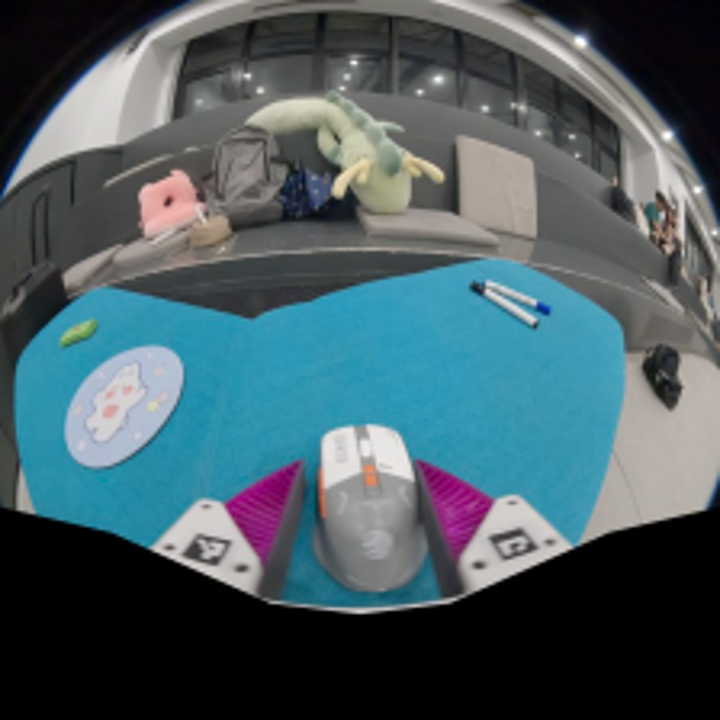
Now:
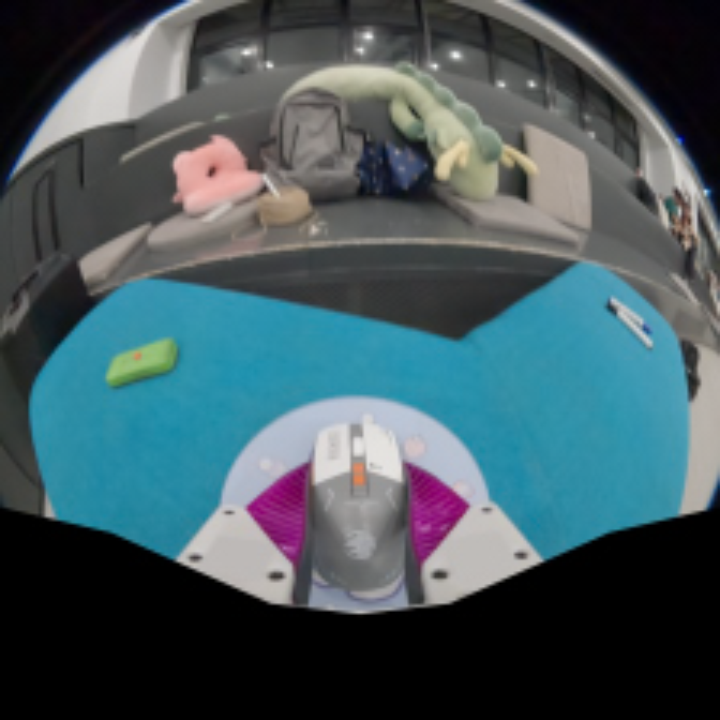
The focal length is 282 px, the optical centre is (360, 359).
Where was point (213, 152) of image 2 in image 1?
[170, 185]
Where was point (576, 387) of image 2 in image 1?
[338, 345]
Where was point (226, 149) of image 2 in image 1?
[180, 182]
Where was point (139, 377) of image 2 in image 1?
[75, 340]
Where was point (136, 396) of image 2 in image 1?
[71, 350]
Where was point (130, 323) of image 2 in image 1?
[83, 313]
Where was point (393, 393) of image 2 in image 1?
[174, 344]
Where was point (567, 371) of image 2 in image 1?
[338, 333]
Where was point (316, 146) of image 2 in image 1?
[245, 178]
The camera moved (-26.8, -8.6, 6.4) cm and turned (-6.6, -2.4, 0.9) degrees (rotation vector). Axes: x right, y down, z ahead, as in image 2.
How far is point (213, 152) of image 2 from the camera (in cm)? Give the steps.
Same point in image 1: (170, 185)
Lens distortion: too large to triangulate
Depth ≈ 67.3 cm
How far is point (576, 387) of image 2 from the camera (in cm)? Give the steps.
Same point in image 1: (338, 345)
Lens distortion: too large to triangulate
Depth ≈ 25.8 cm
